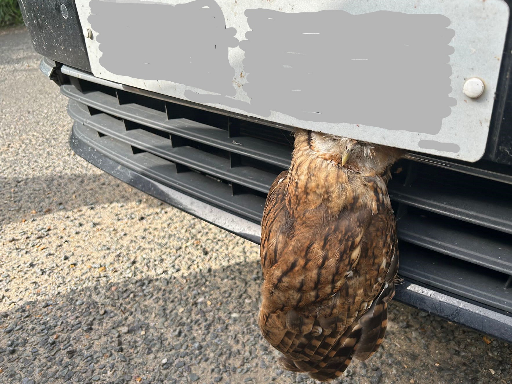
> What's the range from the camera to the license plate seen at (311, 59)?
approximately 30.7 in
